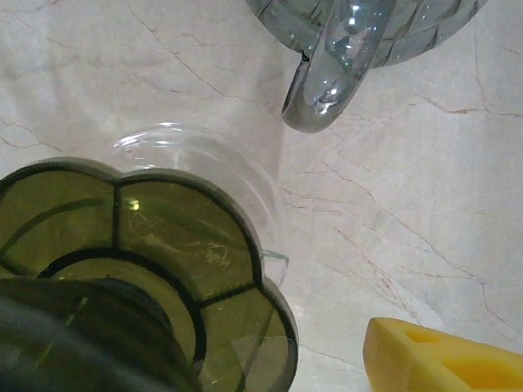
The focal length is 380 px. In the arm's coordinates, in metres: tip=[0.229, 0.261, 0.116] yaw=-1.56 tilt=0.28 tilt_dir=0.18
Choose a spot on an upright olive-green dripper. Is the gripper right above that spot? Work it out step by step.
Upright olive-green dripper: pixel (147, 223)
Going straight down, the gripper lands at: (236, 326)
Gap right in the picture ~ -0.022 m
Gap up in the picture ~ 0.028 m
Picture right, in the arm's axes = (cos(yaw), sin(yaw)) = (cos(-1.56), sin(-1.56)) = (0.011, -1.000)
Picture up, in the arm's axes = (-sin(yaw), cos(yaw)) = (1.000, 0.011)
Move = gap right * picture right + gap up * picture up = -0.022 * (0.011, -1.000) + 0.028 * (1.000, 0.011) = (0.028, 0.022) m
Target = tip + move = (0.229, 0.261) + (0.028, 0.022) = (0.257, 0.283) m
Distance to move = sqrt(0.028**2 + 0.022**2) = 0.036 m
Lined up (within 0.02 m)? 0.036 >= 0.02, so no
